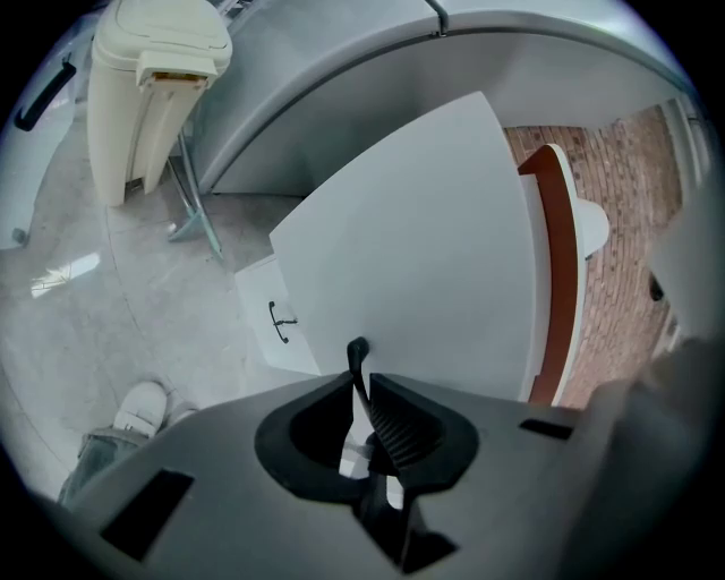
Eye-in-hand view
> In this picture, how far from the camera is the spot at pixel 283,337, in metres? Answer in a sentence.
From the lens, the spot at pixel 283,337 is about 0.418 metres away.
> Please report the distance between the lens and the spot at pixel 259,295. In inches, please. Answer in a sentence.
The depth of the spot at pixel 259,295 is 16.4 inches.
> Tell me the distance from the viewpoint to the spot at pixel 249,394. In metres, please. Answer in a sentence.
The z-distance from the camera to the spot at pixel 249,394 is 0.423 metres.
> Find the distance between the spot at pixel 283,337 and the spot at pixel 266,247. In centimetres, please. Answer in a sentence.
From the spot at pixel 283,337 to the spot at pixel 266,247 it is 36.4 centimetres.
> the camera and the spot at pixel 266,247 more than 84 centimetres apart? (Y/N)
N
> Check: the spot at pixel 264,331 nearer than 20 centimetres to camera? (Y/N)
N
